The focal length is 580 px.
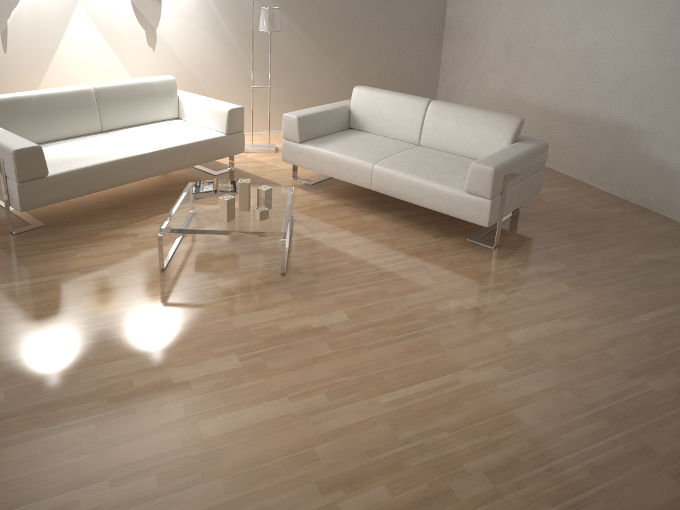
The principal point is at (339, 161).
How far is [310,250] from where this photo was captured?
3584 millimetres

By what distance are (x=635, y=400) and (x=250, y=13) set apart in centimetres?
451

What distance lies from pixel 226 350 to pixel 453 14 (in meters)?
4.92

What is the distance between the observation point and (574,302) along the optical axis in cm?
315

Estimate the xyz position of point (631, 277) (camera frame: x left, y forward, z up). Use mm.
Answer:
(-1728, 3451, -688)

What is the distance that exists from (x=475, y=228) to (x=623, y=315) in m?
1.16

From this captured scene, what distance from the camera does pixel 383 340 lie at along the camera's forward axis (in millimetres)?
2742

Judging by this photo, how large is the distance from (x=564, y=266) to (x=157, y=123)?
10.5 feet

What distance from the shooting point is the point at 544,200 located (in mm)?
4600

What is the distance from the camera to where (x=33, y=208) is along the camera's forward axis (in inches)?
137

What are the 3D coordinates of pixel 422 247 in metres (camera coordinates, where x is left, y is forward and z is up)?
(-0.53, 3.70, -0.54)

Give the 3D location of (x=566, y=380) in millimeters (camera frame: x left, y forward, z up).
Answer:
(-989, 2535, -951)

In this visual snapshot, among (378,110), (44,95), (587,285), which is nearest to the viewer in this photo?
(587,285)

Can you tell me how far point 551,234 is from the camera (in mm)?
3989

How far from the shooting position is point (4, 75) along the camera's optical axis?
4845mm

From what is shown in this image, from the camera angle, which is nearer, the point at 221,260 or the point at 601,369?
the point at 601,369

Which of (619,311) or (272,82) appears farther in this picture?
(272,82)

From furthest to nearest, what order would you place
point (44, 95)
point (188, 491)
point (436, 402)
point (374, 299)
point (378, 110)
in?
point (378, 110)
point (44, 95)
point (374, 299)
point (436, 402)
point (188, 491)

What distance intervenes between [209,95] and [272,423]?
13.0 feet

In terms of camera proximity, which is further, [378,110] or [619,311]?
[378,110]

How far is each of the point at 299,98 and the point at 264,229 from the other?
303cm

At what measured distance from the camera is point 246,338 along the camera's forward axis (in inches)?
106

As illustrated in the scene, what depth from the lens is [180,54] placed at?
17.8ft
